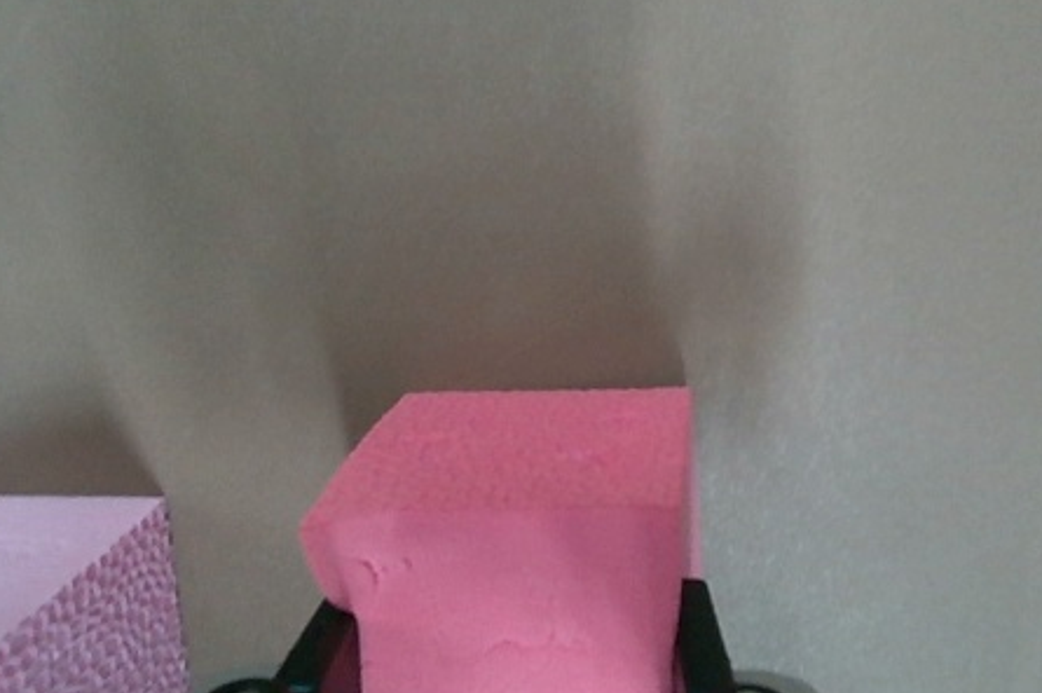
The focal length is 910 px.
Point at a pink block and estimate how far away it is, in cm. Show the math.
Position in the image: (499, 537)
Edge pixels: (360, 628), (674, 623)
Span in pixels = √((674 − 360)² + (628 − 623)²) = 314 px
Physical span ≈ 4.7 cm
Distance from the camera = focal length × physical span ÷ span in pixels = 910 × 4.7 ÷ 314 = 13.6 cm
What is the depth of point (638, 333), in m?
0.186
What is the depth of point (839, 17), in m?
0.171
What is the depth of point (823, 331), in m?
0.184
